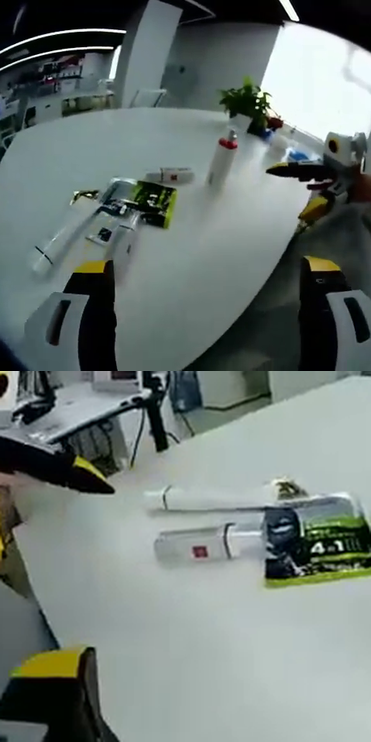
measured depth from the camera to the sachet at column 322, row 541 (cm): 34
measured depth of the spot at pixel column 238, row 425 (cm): 76
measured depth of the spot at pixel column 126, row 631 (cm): 33
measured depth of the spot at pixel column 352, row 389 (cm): 85
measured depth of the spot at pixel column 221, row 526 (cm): 37
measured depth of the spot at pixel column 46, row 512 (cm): 62
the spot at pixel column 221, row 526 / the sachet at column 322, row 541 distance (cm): 11
